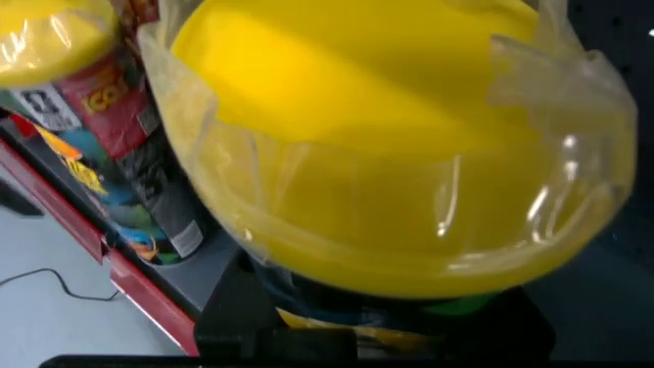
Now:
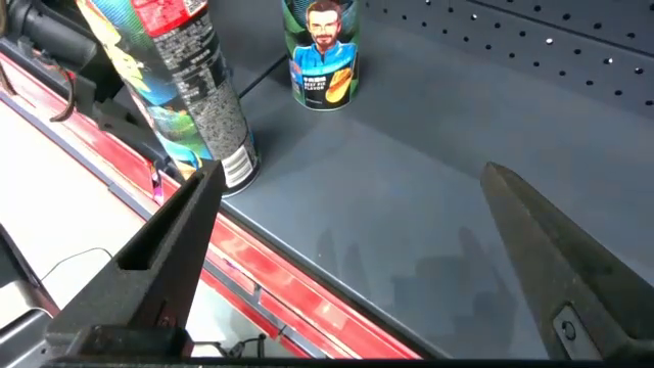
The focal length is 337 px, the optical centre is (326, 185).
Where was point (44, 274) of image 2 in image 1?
out of view
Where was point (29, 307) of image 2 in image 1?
out of view
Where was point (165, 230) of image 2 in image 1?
on the gripper
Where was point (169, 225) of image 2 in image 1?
on the gripper
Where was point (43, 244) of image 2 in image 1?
out of view
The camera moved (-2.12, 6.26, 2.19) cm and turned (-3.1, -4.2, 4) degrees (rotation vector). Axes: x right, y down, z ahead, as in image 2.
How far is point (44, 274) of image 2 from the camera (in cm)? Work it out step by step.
Match in image 1: out of view, so can't triangulate
Depth by eye ≈ 120.1 cm
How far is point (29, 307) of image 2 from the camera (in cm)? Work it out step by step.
Match in image 1: out of view, so can't triangulate
Depth by eye ≈ 41.2 cm
